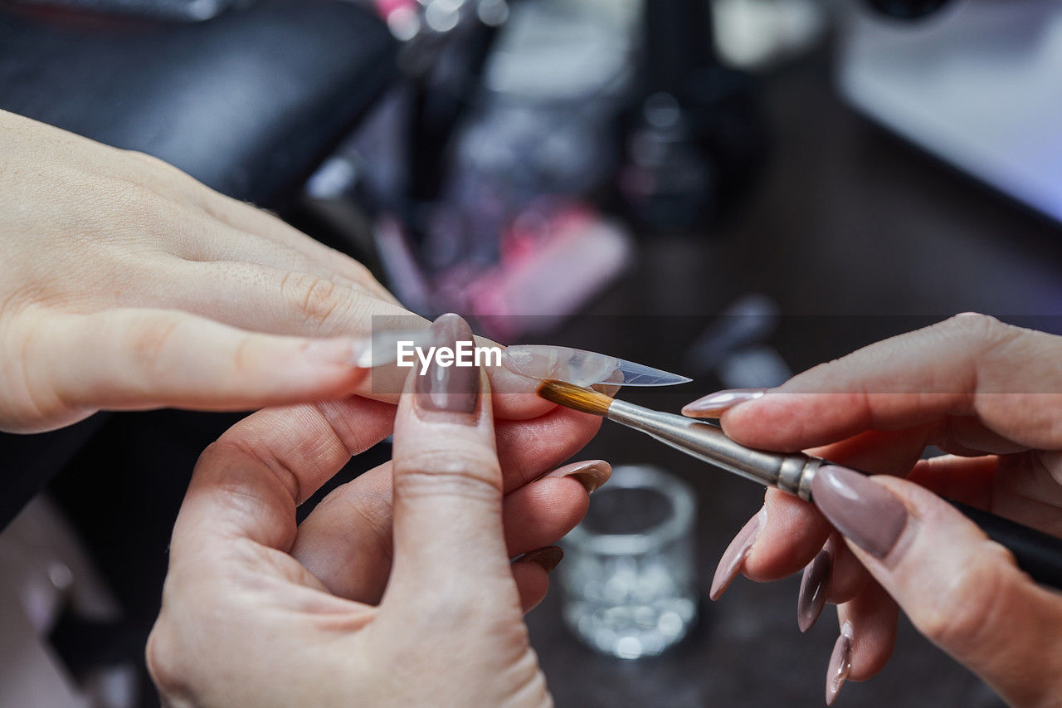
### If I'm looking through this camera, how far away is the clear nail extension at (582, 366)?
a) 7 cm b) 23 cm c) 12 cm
b

